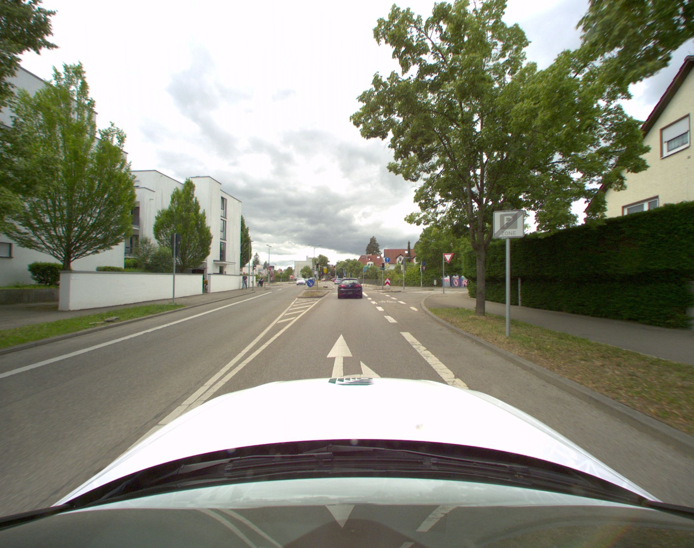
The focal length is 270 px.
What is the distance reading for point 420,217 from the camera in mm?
11023

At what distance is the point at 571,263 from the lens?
28.9 ft

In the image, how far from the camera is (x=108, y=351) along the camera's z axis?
19.0 ft

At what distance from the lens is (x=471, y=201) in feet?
27.5

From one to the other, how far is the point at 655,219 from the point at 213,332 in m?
11.6

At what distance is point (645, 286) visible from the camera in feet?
23.2

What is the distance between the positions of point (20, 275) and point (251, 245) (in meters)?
28.1

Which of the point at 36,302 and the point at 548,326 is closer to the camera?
the point at 548,326

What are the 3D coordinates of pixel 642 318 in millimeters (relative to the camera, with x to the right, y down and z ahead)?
(7773, 1160, 7128)

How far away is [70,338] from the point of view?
23.2ft

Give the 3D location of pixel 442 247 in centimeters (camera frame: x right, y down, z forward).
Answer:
(1308, -357, 3733)

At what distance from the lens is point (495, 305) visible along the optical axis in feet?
40.1

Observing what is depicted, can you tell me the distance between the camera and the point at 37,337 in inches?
261

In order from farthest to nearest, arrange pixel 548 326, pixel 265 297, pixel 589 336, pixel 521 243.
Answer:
pixel 265 297 → pixel 521 243 → pixel 548 326 → pixel 589 336

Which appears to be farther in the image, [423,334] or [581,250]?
[581,250]

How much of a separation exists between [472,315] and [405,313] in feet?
9.19

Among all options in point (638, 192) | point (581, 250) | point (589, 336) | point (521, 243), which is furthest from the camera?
point (638, 192)

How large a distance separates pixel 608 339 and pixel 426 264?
114ft

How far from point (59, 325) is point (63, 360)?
4.40 meters

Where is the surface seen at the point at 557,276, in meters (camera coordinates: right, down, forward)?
(7.51, 0.11, 9.69)

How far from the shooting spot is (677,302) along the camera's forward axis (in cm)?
643

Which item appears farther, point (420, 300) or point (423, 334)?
point (420, 300)

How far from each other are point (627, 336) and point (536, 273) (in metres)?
4.78
